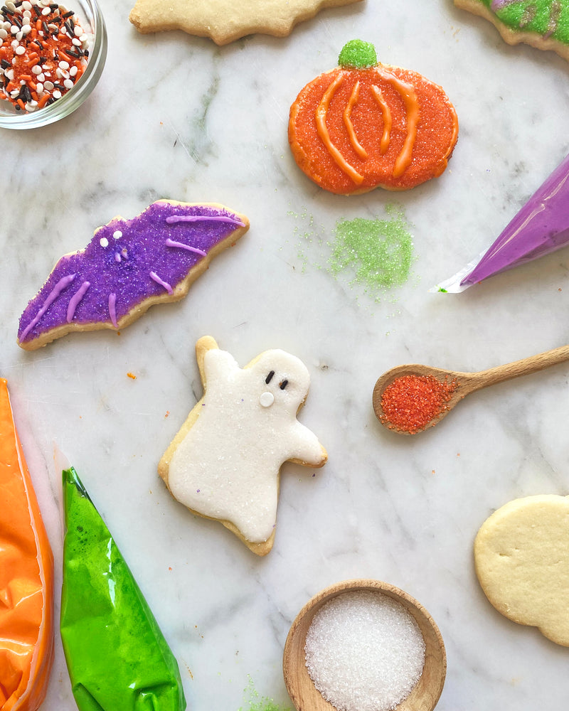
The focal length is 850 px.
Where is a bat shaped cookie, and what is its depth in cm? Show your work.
Position in the image: (129, 270)
Edges: (18, 332), (237, 212)
Size in pixels = sqrt((237 - 18)^2 + (332 - 212)^2) = 250 px
Real size ≈ 10.9 cm
Distance from the camera = focal length * real size / size in pixels = 850 * 10.9 / 250 = 37.1 cm
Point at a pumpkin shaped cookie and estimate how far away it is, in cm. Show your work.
Position in the image: (371, 125)
Edges: (289, 122), (456, 131)
Size in pixels = sqrt((456 - 289)^2 + (131 - 122)^2) = 167 px
Real size ≈ 7.3 cm
Distance from the camera = focal length * real size / size in pixels = 850 * 7.3 / 167 = 37.2 cm
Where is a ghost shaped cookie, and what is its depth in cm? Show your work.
Position in the image: (241, 441)
Edges: (224, 524), (264, 351)
Size in pixels = sqrt((264 - 224)^2 + (524 - 351)^2) = 178 px
Real size ≈ 7.6 cm
Distance from the camera = focal length * real size / size in pixels = 850 * 7.6 / 178 = 36.3 cm
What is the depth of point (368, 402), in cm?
37.7
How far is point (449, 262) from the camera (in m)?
0.378
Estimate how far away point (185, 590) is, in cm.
37.6
